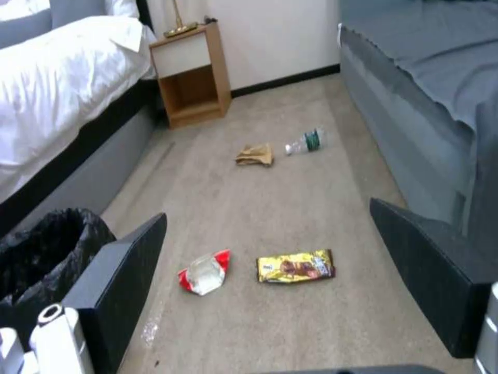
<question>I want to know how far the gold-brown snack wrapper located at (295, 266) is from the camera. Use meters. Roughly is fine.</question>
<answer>Depth: 0.68 m.</answer>
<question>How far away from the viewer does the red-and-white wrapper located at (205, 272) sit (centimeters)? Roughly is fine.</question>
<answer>About 71 cm from the camera.</answer>
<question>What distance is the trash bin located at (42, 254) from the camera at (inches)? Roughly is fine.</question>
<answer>Its depth is about 24 in.</answer>
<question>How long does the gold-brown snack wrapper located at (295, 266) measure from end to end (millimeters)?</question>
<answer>200 mm.</answer>
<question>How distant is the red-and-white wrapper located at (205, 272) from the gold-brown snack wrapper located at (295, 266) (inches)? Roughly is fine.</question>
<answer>I get 10 in.</answer>
